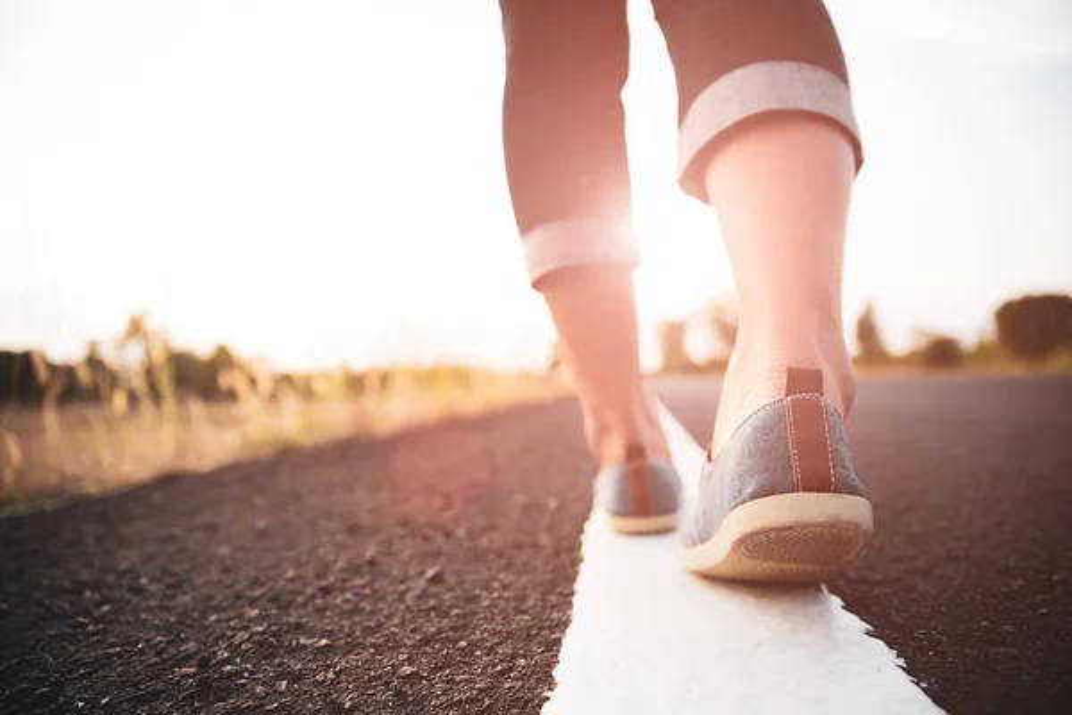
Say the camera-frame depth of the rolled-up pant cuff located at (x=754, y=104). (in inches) about 19.3in
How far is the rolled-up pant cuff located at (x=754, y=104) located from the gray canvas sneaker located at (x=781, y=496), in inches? about 9.2in
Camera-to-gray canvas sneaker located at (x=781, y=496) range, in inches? about 17.9in
